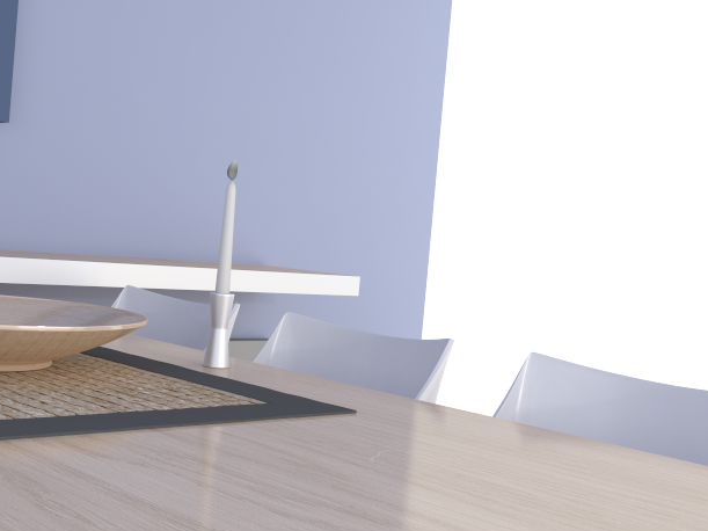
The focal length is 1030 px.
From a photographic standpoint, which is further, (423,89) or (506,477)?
(423,89)

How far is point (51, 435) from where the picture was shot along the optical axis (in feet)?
3.41

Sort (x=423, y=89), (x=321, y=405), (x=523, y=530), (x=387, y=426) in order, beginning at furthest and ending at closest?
1. (x=423, y=89)
2. (x=321, y=405)
3. (x=387, y=426)
4. (x=523, y=530)

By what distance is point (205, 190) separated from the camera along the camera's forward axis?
11.0 feet

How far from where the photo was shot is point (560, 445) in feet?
4.20

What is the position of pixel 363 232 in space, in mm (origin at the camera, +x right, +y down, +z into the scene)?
(34, -126, 3928)

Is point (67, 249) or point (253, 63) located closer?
point (67, 249)

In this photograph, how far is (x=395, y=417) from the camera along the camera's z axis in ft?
4.49

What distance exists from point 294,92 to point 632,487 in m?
2.72

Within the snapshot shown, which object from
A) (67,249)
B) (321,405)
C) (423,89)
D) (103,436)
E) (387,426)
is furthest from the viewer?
(423,89)

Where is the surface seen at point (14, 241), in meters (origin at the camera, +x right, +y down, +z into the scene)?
(-0.97, -0.07, 2.88)

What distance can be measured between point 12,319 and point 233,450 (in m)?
0.76

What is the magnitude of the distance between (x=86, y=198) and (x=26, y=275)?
66 centimetres

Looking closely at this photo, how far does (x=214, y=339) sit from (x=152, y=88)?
66.5 inches

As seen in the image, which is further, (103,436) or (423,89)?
(423,89)

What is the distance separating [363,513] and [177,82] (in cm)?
258

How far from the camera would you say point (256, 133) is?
11.5ft

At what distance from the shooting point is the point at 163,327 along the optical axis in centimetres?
245

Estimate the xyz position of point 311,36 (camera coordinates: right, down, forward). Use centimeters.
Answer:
(-15, -81, 365)

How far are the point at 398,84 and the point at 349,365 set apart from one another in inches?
85.6

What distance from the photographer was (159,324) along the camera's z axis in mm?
2461

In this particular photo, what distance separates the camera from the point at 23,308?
5.59 ft

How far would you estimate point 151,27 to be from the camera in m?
3.16
